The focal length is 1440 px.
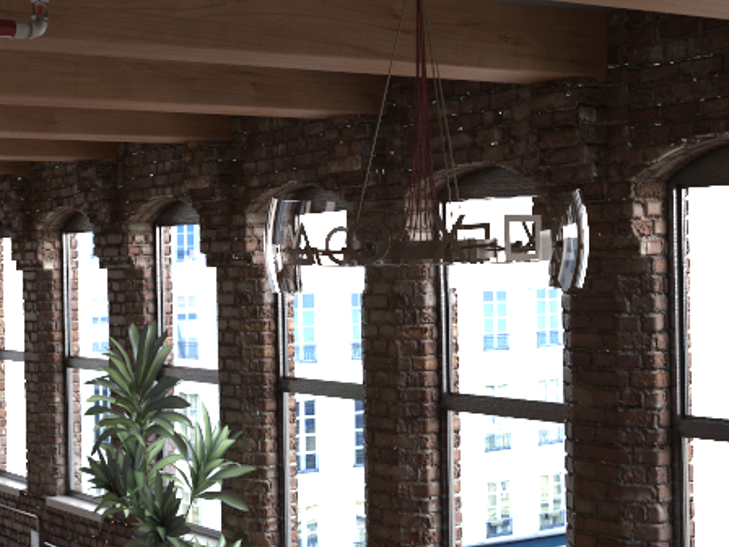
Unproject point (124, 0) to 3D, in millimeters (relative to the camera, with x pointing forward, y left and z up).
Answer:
(4679, 787, 895)

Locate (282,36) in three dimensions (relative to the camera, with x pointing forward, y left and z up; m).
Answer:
(5.05, 0.29, 0.83)

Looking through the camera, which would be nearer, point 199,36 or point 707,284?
point 199,36

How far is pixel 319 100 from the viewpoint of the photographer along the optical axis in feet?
22.7

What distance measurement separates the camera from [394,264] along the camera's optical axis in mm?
3288

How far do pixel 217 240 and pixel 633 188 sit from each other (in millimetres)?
3249

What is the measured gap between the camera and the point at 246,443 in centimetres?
839

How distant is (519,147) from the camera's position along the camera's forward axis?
6.42 meters

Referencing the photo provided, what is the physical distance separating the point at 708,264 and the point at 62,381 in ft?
20.0

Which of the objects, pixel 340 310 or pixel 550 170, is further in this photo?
pixel 340 310

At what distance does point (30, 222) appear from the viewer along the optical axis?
35.1ft

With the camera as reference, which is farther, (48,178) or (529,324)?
(48,178)

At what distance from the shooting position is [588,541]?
20.3 ft

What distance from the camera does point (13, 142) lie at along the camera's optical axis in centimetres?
908

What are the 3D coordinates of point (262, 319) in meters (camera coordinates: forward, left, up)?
(8.34, 0.59, -0.27)

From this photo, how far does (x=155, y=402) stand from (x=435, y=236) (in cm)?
486

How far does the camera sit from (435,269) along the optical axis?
3281mm

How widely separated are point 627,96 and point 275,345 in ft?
10.3

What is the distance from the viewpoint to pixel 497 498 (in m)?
6.90

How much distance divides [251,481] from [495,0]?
374 centimetres

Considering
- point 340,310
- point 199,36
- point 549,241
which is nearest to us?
point 549,241

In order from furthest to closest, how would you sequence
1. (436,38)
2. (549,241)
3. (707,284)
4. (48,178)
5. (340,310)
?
(48,178), (340,310), (707,284), (436,38), (549,241)

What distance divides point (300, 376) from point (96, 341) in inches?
104
